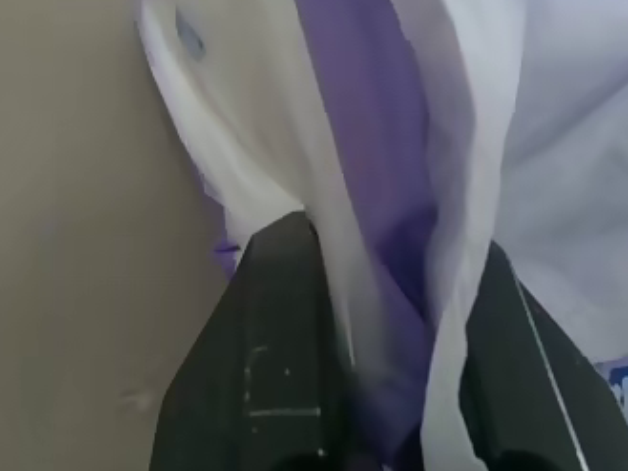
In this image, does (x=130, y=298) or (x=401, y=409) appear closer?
(x=401, y=409)

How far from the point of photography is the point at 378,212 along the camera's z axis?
0.07m

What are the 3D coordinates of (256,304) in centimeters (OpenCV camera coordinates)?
(-0.5, 0.6, 6.9)

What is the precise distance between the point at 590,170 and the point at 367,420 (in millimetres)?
57

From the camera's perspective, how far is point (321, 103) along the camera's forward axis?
7.9 centimetres

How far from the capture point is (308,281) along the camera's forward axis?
0.07m

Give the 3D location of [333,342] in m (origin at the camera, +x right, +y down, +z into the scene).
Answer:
(0.002, 0.009, 0.067)

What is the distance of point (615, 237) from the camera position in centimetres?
10.6

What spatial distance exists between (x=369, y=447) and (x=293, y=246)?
20 mm

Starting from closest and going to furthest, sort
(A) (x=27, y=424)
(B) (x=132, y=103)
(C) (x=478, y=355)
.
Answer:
(C) (x=478, y=355), (A) (x=27, y=424), (B) (x=132, y=103)

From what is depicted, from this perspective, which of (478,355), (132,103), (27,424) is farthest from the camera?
(132,103)

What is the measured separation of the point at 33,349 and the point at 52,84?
0.138 feet

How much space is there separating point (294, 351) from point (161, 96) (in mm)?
66

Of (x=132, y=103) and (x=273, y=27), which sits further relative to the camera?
(x=132, y=103)

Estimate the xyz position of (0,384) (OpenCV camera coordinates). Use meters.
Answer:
(-0.040, 0.019, 0.096)

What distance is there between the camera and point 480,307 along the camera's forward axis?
0.224 feet

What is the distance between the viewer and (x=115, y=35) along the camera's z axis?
0.12m

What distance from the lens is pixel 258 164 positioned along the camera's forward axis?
95 mm

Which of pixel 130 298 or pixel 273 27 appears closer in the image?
pixel 273 27

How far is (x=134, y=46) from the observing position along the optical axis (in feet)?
0.40

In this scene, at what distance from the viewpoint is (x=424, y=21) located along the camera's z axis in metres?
0.07
